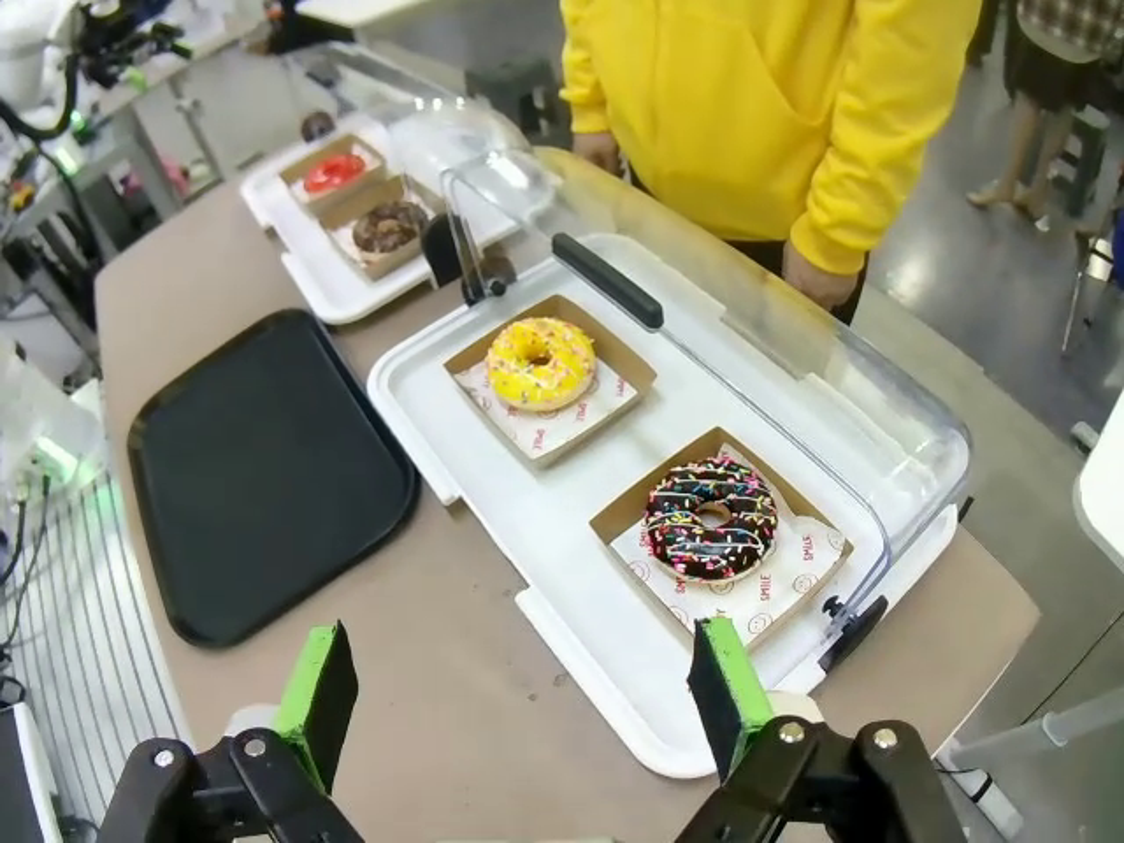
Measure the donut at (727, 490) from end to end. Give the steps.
True span ≈ 9.2 cm
Edge pixels: (645, 519), (777, 519)
Span in pixels = 777 - 645 = 132 px
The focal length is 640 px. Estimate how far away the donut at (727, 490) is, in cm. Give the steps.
Distance = focal length × true span / span in pixels = 640 × 9.2 / 132 = 44.6 cm
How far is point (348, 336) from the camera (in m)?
0.64
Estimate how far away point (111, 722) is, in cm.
52.6
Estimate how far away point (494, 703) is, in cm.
41.1
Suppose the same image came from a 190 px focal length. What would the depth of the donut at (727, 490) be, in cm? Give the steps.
Distance = focal length × true span / span in pixels = 190 × 9.2 / 132 = 13.2 cm
